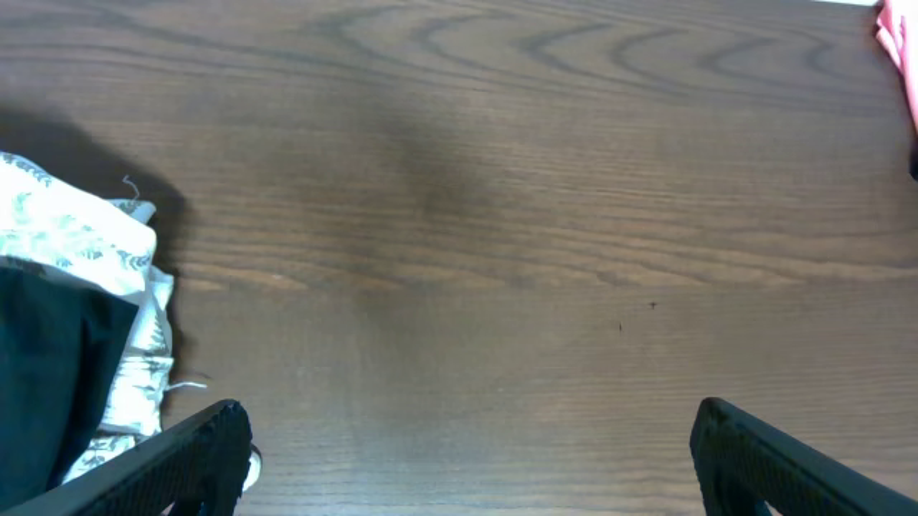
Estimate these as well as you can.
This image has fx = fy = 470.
Q1. What's the z-distance of the black garment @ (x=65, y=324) from the camera (m)?
A1. 0.246 m

Q2. what sideways move puts the gripper in line with the black garment (m)?
A2. 0.212 m left

